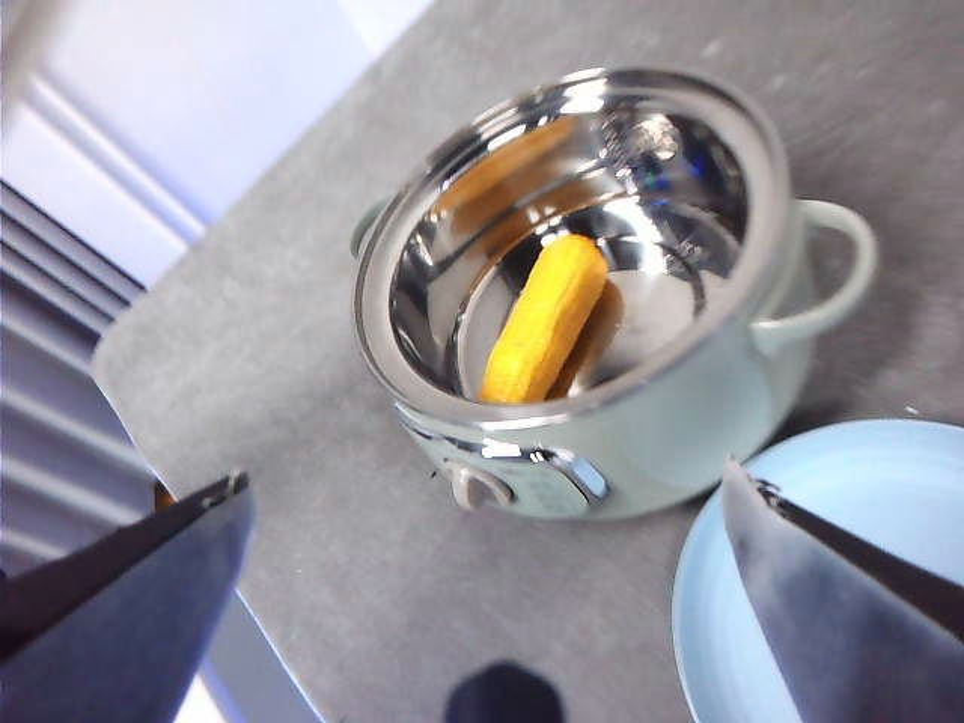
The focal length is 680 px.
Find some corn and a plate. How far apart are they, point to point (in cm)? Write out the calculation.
Corn: pixel (567, 277), depth: about 39.2 cm
Plate: pixel (884, 478), depth: about 33.9 cm
Difference across the image: about 18.6 cm
Depth difference = 39.2 - 33.9 = 5.3 cm
Distance = sqrt(difference across the image^2 + depth difference^2) = sqrt(18.6^2 + 5.3^2) = 19.3 cm
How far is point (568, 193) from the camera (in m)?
0.437
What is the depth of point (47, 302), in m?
1.259
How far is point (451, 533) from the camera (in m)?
0.439
